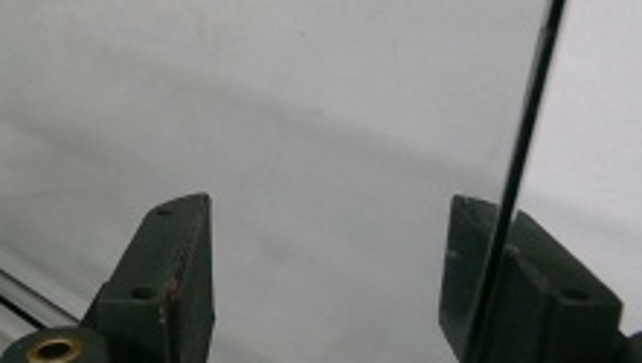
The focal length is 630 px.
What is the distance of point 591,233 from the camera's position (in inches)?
7.72

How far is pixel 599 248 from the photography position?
19.2 centimetres

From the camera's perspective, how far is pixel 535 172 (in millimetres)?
214

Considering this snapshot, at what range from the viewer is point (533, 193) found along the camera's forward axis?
0.689 feet

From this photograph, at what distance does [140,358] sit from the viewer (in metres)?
0.063
